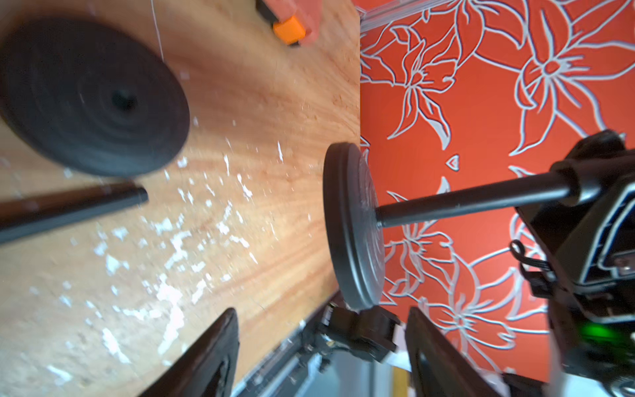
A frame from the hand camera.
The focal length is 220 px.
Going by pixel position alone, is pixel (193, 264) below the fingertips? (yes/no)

no

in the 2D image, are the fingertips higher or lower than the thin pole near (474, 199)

lower

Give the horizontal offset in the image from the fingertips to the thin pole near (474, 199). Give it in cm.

9.6 cm right

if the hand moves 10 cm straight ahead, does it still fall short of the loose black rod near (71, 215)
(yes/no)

no

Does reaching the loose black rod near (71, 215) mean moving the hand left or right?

left

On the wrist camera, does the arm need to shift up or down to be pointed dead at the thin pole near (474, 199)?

up

